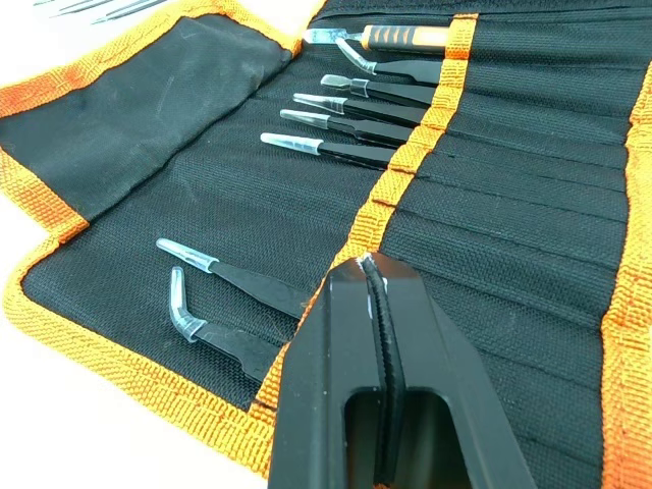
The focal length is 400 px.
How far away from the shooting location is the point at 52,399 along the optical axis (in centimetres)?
9.4

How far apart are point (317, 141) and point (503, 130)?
6.7 centimetres

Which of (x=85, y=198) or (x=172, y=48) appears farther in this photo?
(x=172, y=48)

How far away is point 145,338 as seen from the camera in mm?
105

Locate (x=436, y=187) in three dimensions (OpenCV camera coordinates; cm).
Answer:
(3.3, -1.6, 12.6)

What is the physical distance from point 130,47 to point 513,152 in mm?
158

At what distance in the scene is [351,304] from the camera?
0.072 m

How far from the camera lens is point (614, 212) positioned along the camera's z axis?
11.0 centimetres

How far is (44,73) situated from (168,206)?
0.069 metres

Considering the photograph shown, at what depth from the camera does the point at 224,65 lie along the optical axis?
0.608 feet

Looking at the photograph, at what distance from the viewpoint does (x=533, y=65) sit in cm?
15.4

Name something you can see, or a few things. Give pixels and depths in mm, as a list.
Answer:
- orange handle [403, 38]: 173 mm

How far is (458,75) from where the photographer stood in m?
0.160

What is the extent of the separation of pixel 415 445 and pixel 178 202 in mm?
111

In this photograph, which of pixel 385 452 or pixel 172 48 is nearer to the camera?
pixel 385 452

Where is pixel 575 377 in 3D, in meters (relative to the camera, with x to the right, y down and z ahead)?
(0.052, 0.029, 0.085)

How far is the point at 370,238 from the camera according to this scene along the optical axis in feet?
0.381

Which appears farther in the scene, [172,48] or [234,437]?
[172,48]
